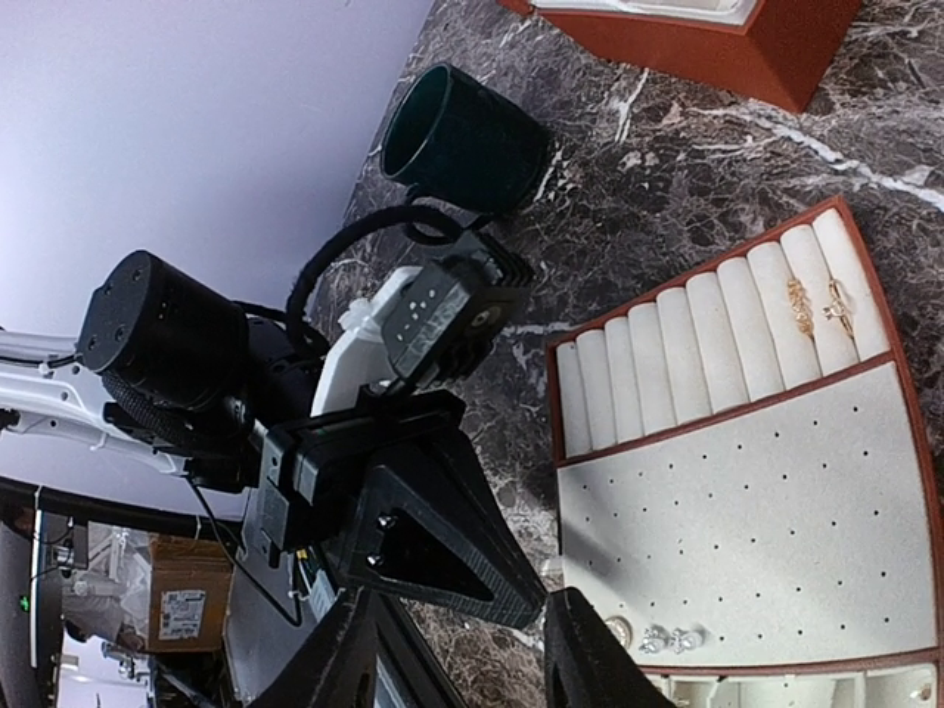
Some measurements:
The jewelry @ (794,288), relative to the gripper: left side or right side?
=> right
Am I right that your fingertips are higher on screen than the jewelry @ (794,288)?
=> no
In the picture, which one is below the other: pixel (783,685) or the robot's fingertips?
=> pixel (783,685)
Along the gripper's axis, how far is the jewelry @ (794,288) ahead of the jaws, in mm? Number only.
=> 83
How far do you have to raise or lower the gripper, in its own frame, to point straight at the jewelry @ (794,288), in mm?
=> up: 44
